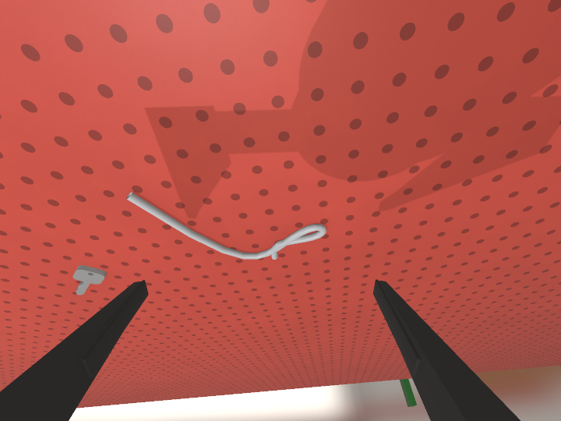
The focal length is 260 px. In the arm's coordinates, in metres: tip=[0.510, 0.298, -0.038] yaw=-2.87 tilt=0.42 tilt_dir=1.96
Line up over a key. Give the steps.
Key: at (88, 277)
Where the gripper would land: (260, 208)
Offset right in the image ≈ -0.137 m
Offset up in the image ≈ -0.067 m
Image right, in the arm's axes = (cos(yaw), sin(yaw)) = (cos(-2.87), sin(-2.87)) = (-0.963, -0.268)
Image up, in the arm's axes = (-sin(yaw), cos(yaw)) = (0.268, -0.963)
Move = offset right * image right + offset up * image up = -0.137 * (-0.963, -0.268) + (-0.067) * (0.268, -0.963) = (0.114, 0.101) m
New position = tip + move = (0.510, 0.298) + (0.114, 0.101) = (0.624, 0.399) m
Distance to move = sqrt(0.114^2 + 0.101^2) = 0.152 m
Lined up to begin with (within 0.02 m)? 0.152 >= 0.02, so no
